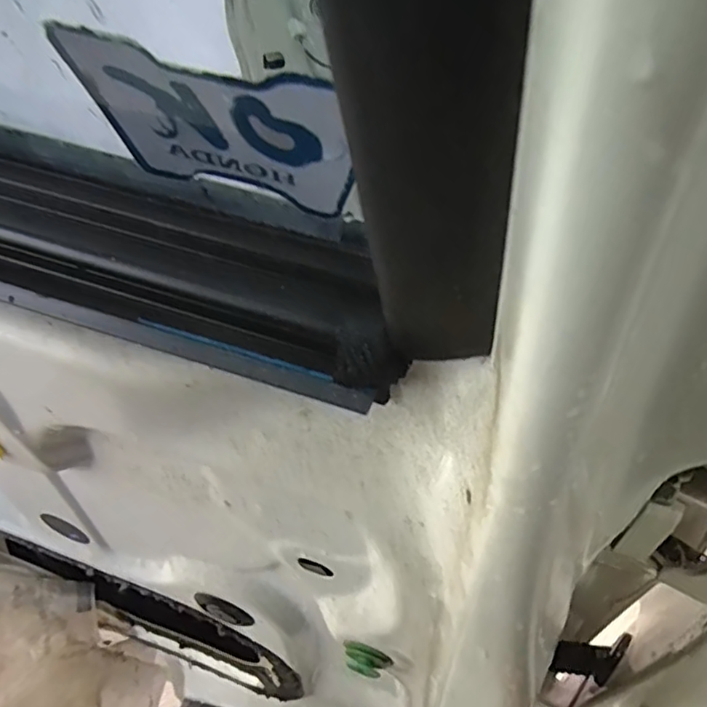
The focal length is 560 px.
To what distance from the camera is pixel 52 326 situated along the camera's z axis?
13.0 centimetres

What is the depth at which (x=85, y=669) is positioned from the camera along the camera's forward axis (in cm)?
42.2

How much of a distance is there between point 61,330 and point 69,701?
16.39 inches

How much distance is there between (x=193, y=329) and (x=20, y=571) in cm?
42.8

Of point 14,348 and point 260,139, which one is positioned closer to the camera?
point 260,139

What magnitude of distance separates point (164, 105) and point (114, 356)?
56mm

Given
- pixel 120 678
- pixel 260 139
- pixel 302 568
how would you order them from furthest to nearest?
pixel 120 678
pixel 302 568
pixel 260 139

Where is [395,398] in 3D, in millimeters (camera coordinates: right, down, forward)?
(9, 10, 123)

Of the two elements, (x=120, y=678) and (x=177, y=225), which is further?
(x=120, y=678)

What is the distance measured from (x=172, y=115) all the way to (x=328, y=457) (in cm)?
8.1

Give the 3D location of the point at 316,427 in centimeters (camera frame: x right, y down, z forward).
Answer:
(-0.9, 1.7, 13.3)

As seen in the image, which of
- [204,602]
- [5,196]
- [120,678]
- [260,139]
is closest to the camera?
[260,139]

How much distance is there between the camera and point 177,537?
24.2 centimetres

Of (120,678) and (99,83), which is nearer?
(99,83)

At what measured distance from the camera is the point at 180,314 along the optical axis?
117 mm

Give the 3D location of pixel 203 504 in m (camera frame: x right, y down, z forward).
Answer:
(-0.050, 0.050, 0.187)

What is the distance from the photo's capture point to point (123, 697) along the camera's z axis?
1.412 ft

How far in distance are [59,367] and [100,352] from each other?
12 mm

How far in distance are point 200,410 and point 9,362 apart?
0.050m

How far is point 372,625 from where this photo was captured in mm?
189

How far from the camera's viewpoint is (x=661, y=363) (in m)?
0.096

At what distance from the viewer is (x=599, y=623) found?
0.407 metres

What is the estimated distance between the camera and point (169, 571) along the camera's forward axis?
0.249 m
